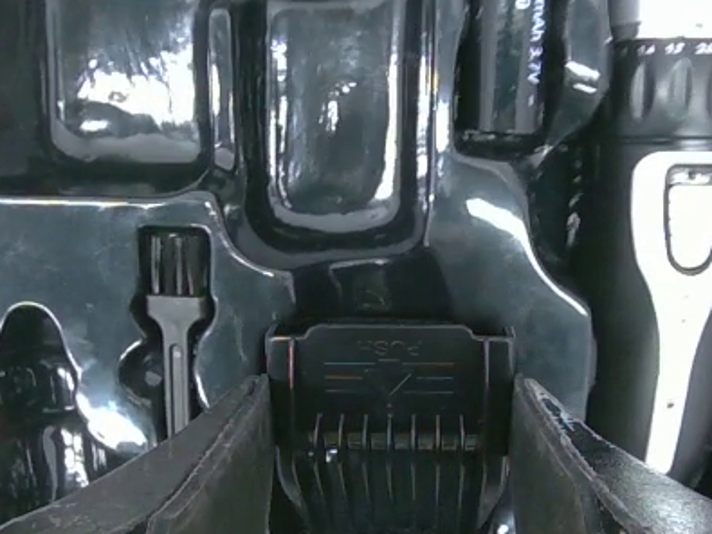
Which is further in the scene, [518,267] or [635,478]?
[518,267]

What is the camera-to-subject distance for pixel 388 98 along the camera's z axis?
0.574 feet

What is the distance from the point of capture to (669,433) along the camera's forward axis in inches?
6.16

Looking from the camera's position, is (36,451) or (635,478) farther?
(36,451)

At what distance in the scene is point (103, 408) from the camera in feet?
0.501

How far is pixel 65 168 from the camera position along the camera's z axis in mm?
180

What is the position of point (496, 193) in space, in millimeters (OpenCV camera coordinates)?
(29, -15, 148)

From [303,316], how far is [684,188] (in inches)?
3.32

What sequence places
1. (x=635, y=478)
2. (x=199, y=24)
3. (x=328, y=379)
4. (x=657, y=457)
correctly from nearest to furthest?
(x=635, y=478) < (x=328, y=379) < (x=657, y=457) < (x=199, y=24)

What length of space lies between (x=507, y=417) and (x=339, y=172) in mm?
75

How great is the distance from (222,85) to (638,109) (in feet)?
0.297

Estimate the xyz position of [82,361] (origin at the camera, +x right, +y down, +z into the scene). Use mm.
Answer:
(-57, 20, 151)

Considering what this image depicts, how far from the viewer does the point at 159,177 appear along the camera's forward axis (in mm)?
177

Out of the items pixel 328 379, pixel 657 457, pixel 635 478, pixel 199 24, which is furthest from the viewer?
pixel 199 24

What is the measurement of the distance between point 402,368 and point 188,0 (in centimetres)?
10.7

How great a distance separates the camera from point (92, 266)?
14.9 centimetres

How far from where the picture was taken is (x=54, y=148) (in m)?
0.182

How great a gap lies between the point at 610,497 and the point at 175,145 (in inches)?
5.53

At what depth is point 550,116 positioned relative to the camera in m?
0.148

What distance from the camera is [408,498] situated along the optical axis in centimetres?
14.2

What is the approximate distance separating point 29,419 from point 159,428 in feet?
0.092

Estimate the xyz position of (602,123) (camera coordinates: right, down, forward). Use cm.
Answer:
(5.3, -3.0, 15.0)

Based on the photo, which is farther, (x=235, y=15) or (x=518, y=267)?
(x=235, y=15)
